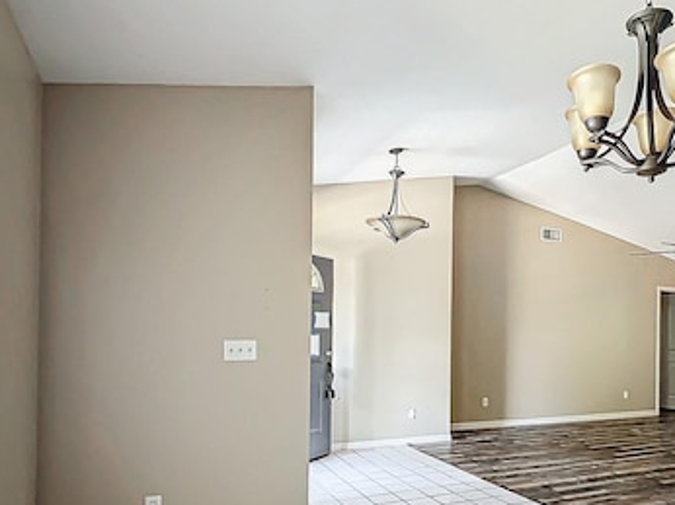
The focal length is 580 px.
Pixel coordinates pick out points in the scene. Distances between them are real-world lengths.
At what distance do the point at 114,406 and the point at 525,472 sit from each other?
11.8 feet

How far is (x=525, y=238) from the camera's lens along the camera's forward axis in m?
7.88

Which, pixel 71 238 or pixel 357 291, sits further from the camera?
pixel 357 291

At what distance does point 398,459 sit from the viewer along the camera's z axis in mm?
5597

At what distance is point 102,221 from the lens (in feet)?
10.6

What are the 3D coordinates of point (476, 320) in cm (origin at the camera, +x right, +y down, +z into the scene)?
(191, 94, 757)

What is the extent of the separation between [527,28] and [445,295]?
4.16m

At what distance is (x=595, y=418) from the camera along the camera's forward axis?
7.82 meters

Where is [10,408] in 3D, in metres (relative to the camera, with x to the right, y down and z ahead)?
(-1.29, 0.65, 2.53)

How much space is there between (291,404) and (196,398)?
20.2 inches

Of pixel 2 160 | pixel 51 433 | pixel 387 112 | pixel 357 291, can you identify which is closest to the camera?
pixel 2 160

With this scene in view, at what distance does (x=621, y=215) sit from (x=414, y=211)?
3.04m

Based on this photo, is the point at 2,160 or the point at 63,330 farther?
the point at 63,330

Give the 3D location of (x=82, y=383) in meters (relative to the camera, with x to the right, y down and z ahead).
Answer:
(-1.25, 0.68, 3.11)

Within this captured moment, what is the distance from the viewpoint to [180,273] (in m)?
3.27

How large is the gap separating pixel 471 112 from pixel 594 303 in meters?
5.17

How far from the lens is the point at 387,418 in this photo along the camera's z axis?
6.37 metres

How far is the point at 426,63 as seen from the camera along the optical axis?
3.20 m

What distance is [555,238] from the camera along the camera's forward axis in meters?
8.00

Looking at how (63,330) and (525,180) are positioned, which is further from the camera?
(525,180)

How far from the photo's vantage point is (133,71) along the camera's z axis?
10.5ft

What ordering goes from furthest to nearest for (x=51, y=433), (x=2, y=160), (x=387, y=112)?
(x=387, y=112), (x=51, y=433), (x=2, y=160)

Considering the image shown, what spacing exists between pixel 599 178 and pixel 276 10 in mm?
5138
